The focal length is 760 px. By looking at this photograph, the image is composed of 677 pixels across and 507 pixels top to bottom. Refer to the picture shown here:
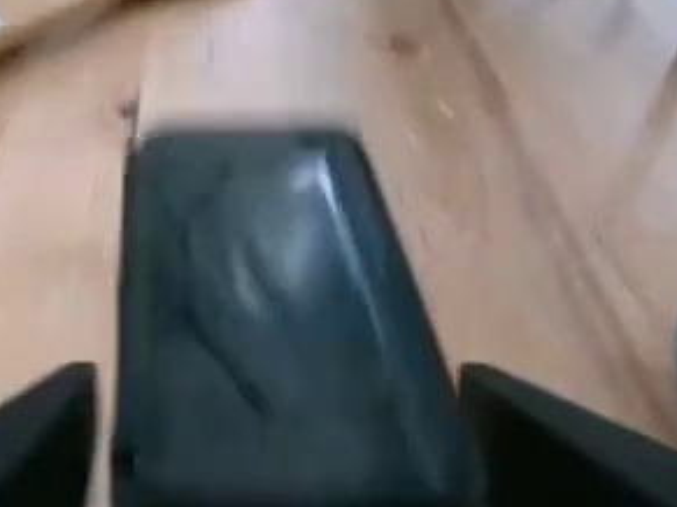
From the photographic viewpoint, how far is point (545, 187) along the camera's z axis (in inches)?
9.59

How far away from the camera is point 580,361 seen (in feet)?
0.62

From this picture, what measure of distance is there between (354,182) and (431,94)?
18.9cm

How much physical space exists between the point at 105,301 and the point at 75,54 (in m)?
0.14

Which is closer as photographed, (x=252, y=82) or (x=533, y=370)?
(x=533, y=370)

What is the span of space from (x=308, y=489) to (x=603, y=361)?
0.449 ft

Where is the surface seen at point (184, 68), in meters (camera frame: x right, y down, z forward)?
(-0.058, -0.069, 0.278)

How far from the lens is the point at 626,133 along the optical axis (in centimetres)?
27.5

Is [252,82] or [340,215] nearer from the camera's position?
[340,215]

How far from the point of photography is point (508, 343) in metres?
0.19

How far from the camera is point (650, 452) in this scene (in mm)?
82

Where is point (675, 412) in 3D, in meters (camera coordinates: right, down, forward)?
(0.073, 0.035, 0.179)

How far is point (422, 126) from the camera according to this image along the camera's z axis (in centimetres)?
26.5

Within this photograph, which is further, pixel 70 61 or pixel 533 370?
pixel 70 61

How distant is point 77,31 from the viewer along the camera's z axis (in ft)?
0.96

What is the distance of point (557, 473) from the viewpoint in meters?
0.09

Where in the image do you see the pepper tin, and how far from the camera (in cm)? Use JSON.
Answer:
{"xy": [275, 361], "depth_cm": 7.8}
